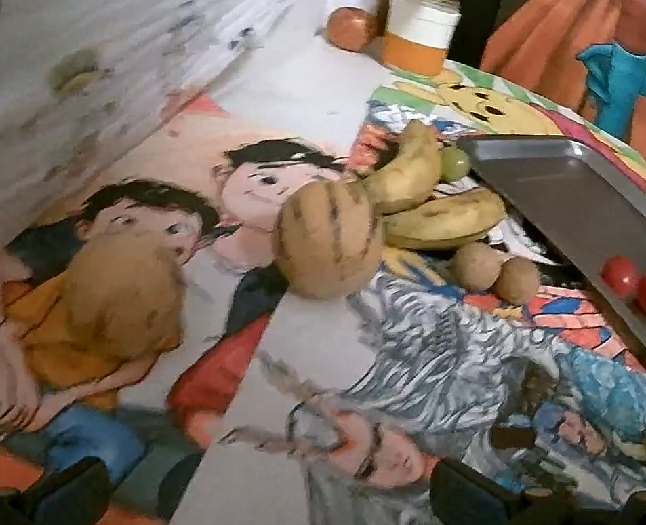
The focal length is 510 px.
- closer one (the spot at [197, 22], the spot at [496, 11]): The spot at [197, 22]
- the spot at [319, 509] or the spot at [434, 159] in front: The spot at [319, 509]
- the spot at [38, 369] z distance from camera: 0.166 m
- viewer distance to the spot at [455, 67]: 0.626 m
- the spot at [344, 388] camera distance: 0.195 m
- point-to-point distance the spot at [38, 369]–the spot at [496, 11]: 0.860 m
